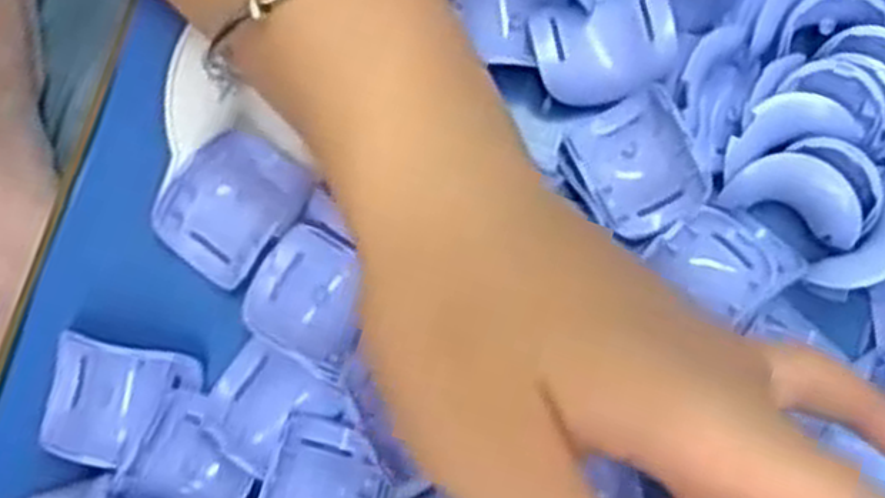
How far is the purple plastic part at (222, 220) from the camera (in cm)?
29.7
